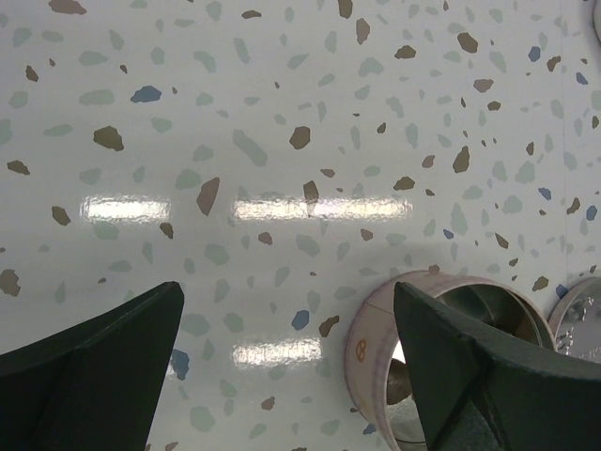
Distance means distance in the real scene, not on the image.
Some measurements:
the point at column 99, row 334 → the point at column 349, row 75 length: 0.256m
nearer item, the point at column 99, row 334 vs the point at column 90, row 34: the point at column 99, row 334
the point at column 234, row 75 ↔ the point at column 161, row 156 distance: 0.078m
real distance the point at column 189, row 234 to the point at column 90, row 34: 0.146m
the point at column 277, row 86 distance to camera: 0.269m
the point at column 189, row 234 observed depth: 0.251m
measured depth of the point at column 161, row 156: 0.248m
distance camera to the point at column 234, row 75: 0.261m
